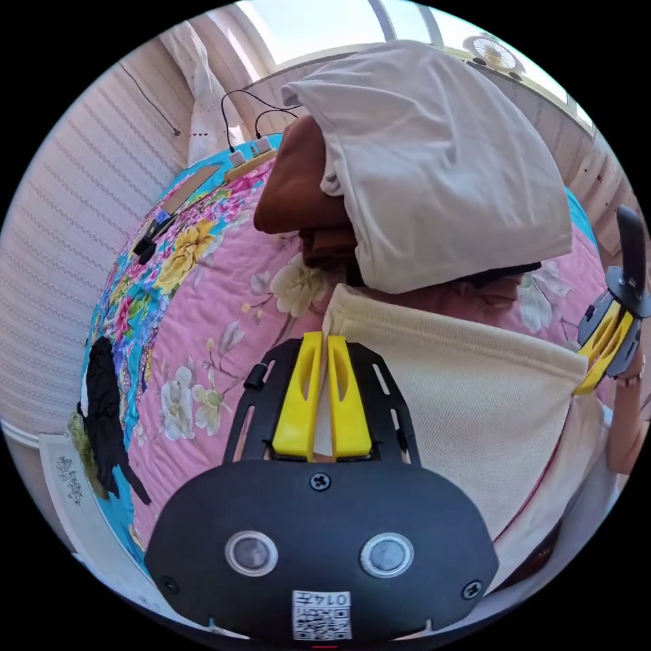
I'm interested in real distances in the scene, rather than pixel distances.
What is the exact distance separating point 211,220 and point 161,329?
14.42 inches

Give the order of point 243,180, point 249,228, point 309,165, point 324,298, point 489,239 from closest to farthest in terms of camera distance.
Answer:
point 489,239 < point 309,165 < point 324,298 < point 249,228 < point 243,180

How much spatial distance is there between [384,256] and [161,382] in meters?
0.483

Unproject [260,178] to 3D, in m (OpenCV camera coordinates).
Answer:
(-0.227, -0.515, 0.491)

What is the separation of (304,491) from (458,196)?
19.6cm

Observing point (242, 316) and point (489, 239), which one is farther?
point (242, 316)

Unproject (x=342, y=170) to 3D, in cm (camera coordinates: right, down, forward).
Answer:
(1.2, -14.3, 13.3)

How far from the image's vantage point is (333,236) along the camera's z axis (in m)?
0.205

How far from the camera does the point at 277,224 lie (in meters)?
0.214

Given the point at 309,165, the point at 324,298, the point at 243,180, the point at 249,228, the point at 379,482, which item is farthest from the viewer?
the point at 243,180

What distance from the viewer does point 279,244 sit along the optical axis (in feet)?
1.119

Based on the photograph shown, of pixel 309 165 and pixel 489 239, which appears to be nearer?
pixel 489 239

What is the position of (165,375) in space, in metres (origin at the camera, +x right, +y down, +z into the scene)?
(-0.353, 0.092, 0.320)

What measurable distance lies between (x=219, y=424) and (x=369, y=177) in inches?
14.54

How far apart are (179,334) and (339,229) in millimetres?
386

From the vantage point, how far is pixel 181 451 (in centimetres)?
25.7

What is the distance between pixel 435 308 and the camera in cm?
24.1

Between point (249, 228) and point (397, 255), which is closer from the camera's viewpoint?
point (397, 255)

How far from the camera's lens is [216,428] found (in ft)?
0.843

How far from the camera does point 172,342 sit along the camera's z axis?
34.3 cm

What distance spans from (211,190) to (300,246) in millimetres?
665

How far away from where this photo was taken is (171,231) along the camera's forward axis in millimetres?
552

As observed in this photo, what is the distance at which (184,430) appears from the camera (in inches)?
10.63
